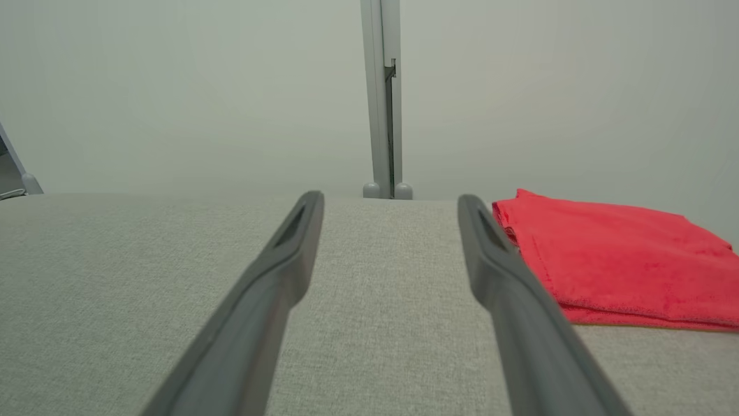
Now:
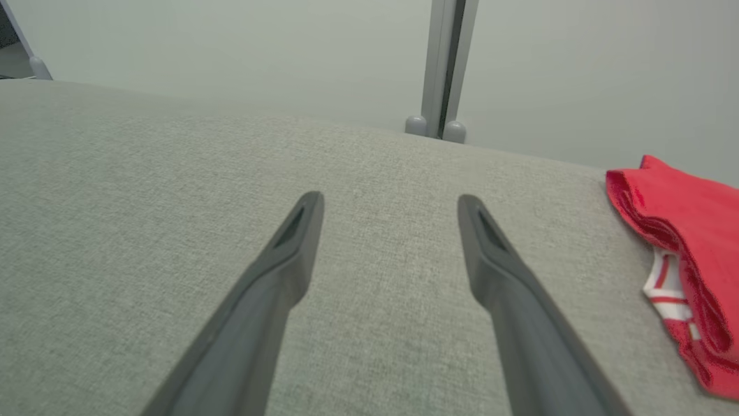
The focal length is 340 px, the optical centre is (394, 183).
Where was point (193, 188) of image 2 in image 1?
[205, 254]
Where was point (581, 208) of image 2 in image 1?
hidden
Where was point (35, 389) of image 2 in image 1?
[126, 379]
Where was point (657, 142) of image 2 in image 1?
[558, 177]
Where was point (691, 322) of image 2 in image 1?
hidden
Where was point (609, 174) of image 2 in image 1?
[493, 205]
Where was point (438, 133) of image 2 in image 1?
[391, 194]
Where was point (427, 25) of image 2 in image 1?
[367, 115]
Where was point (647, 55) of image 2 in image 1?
[530, 116]
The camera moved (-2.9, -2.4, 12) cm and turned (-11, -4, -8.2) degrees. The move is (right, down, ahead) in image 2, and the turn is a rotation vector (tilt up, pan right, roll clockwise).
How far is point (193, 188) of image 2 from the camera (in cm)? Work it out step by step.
In image 1: (205, 254)
Lens distortion: small
Corrected for the turn = (205, 254) rotated by (11, 4, 8.2) degrees = (234, 162)
Parallax in x = 234 − 193 = 41 px
Pixels from centre = 234 − 394 = -160 px
Depth = (focal length × move right − pixels from centre × move ahead) ÷ parallax = (340 × (-2.9) − (-160) × 12) ÷ 41 = (-986 − (-1920)) ÷ 41 = 934 ÷ 41 = 22.8 cm
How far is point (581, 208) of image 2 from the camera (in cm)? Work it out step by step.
In image 1: hidden, so can't triangulate
Depth by eye ≈ 24.7 cm
